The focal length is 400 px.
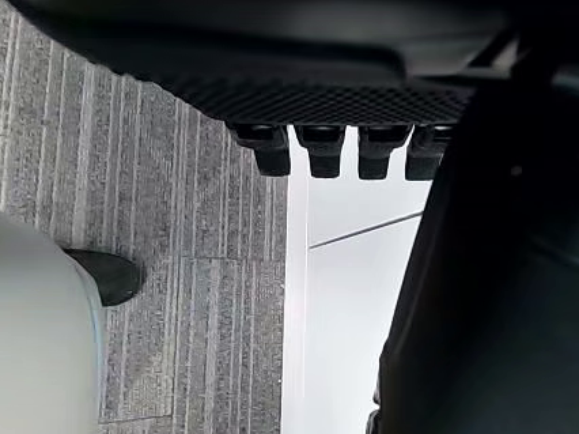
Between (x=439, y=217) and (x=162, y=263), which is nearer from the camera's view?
(x=439, y=217)

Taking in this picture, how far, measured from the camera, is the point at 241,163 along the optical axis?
63.9 cm

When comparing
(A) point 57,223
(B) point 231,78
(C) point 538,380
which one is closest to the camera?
(C) point 538,380

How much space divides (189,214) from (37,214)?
0.18 meters

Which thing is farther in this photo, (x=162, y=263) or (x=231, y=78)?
(x=162, y=263)

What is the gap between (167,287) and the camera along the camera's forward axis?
582 millimetres

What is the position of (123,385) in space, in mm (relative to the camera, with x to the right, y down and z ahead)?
(-213, 219, 549)

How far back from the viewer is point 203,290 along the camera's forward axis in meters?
0.60

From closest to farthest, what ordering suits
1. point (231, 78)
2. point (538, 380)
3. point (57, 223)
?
point (538, 380) → point (231, 78) → point (57, 223)

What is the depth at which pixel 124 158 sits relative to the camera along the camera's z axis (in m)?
0.59

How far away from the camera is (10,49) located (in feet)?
1.89

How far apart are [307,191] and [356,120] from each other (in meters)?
0.49

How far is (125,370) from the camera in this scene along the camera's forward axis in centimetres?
55.3

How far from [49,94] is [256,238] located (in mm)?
320

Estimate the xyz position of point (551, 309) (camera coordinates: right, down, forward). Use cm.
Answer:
(2.7, 0.9, 3.8)

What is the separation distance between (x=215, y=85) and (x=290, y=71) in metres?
0.02

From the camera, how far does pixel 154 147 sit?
60.6 cm

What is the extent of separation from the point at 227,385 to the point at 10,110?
44.9 cm

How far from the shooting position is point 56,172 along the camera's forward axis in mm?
564

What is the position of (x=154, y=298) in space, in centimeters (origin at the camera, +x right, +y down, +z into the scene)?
(-18.0, 11.1, 57.6)

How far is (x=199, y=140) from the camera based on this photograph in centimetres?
62.5

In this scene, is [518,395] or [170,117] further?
[170,117]

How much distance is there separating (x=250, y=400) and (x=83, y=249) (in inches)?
12.00
